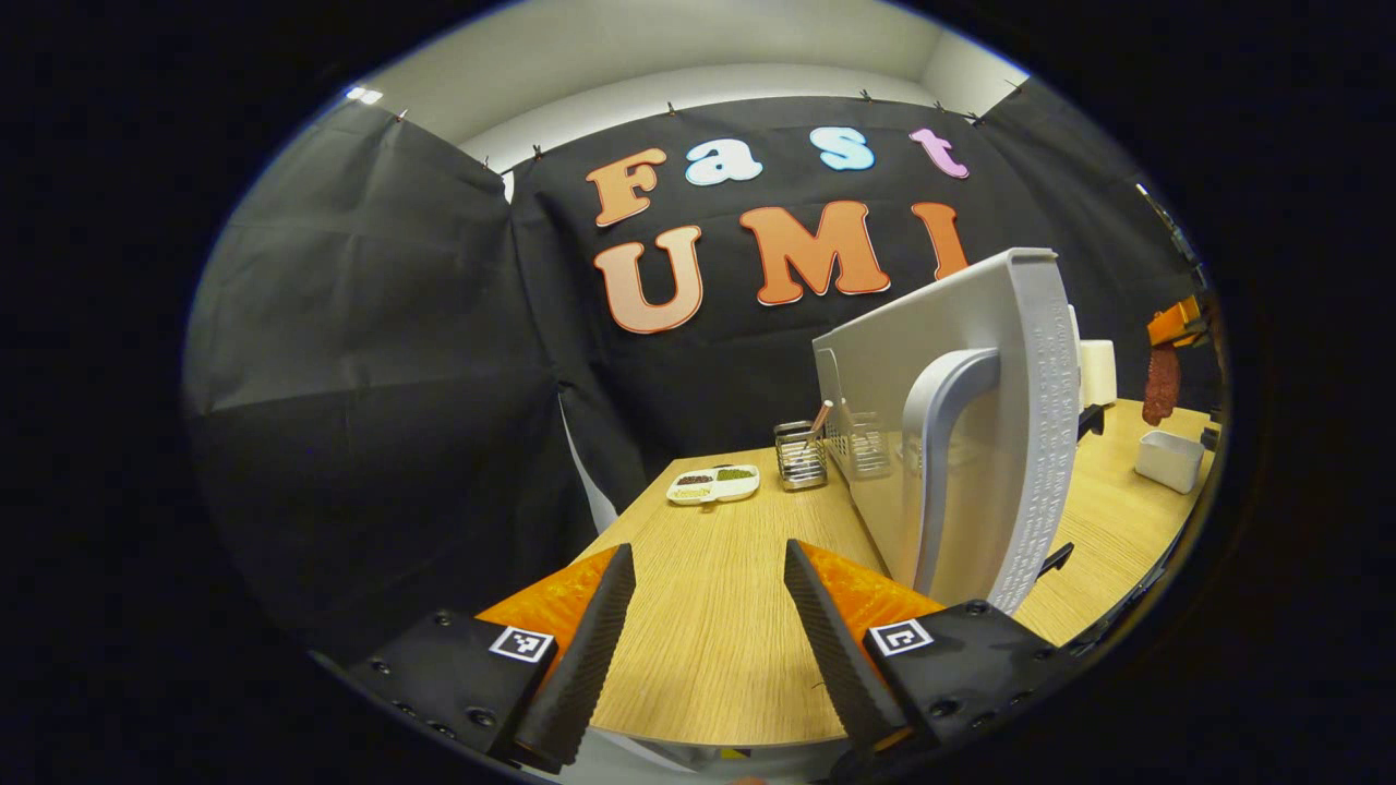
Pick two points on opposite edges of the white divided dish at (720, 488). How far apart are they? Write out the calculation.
Actual size ≈ 17.4 cm
Edge pixels: (668, 490), (759, 480)
Apparent size = √((759 - 668)² + (490 - 480)²) = 92 px
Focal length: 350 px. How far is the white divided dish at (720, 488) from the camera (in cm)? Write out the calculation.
Distance = focal length × actual size / apparent size = 350 × 17.4 / 92 = 66.2 cm
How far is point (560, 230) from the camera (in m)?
1.045
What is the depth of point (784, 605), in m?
0.256
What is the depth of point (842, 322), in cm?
90.0
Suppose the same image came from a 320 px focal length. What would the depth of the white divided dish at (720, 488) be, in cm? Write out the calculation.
Distance = focal length × actual size / apparent size = 320 × 17.4 / 92 = 60.5 cm
